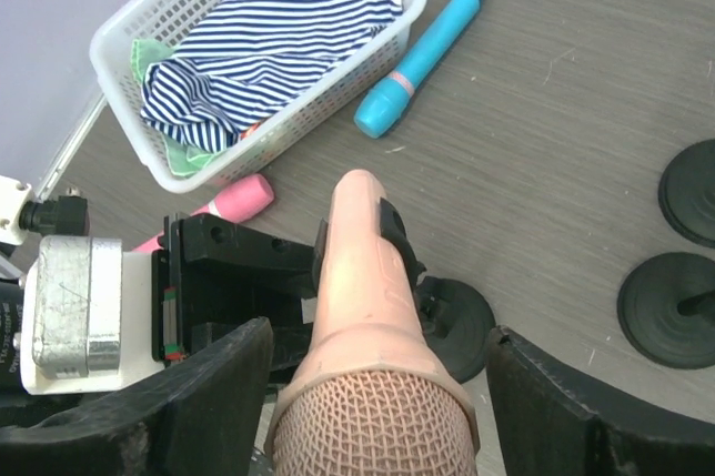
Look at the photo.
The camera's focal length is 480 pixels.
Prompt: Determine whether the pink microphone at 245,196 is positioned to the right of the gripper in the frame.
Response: No

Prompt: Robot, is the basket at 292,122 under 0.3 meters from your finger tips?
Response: No

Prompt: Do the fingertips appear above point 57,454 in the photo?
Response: Yes

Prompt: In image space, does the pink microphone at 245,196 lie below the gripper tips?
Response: No

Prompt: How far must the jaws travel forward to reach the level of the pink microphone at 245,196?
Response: 0.34 meters

